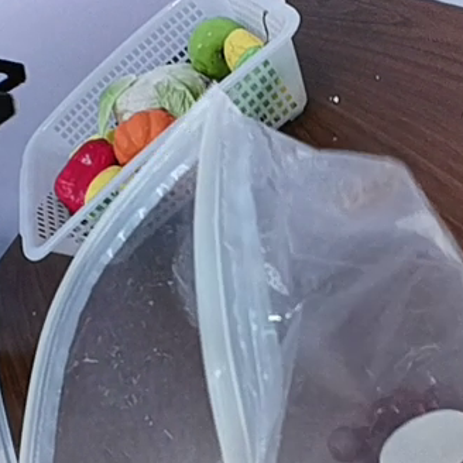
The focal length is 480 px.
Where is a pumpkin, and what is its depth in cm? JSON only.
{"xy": [143, 127], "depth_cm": 47.7}
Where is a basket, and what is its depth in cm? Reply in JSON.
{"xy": [266, 86], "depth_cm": 41.1}
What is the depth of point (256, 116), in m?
0.436
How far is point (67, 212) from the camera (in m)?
0.533
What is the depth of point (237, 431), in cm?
6.7
